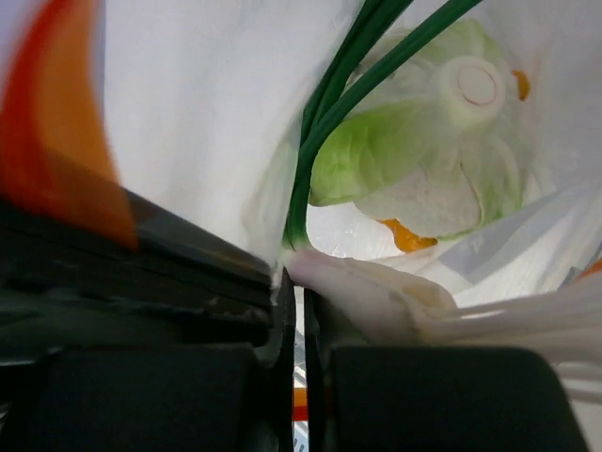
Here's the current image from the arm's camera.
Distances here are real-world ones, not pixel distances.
Operator: For the log: distance between point x=356, y=384 and point x=377, y=353?
Robot: 0.4 centimeters
Operator: For the log: distance between point x=332, y=400 and point x=406, y=411?
Robot: 0.7 centimeters
Operator: For the log: distance between point x=365, y=433 and point x=166, y=389?
Robot: 1.7 centimeters
